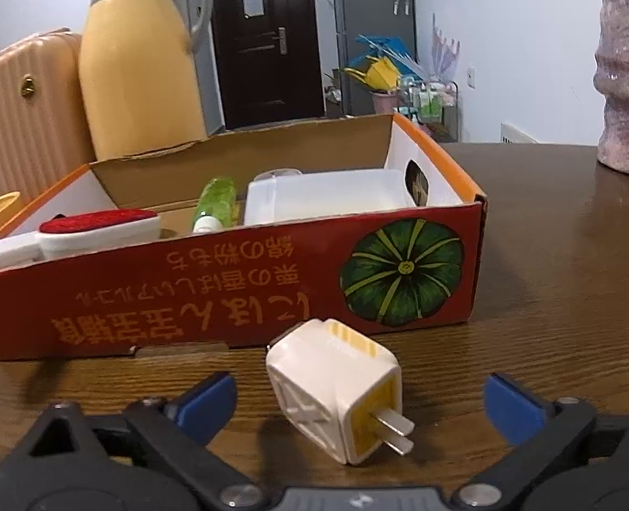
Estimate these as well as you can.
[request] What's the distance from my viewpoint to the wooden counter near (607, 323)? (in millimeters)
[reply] 183 millimeters
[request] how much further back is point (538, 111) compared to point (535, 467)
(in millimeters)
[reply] 991 millimeters
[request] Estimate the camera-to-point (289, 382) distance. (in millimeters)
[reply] 139 millimeters
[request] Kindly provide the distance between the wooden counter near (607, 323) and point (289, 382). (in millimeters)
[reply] 179 millimeters
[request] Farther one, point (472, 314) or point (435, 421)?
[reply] point (472, 314)
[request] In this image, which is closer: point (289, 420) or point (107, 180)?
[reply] point (289, 420)
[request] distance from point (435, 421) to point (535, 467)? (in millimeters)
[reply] 104 millimeters
